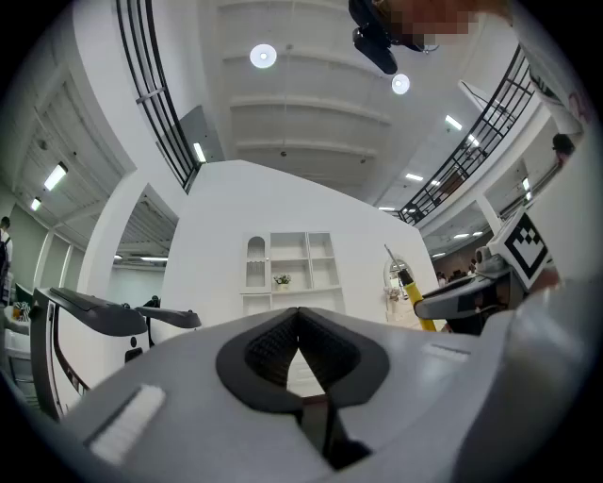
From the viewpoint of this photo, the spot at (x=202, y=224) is 1.8 m away.
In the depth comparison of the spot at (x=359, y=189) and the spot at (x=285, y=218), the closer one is the spot at (x=285, y=218).
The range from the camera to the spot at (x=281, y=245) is 1.8 m.
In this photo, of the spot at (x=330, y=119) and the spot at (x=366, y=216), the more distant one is the spot at (x=330, y=119).
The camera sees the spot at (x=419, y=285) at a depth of 1.7 m.
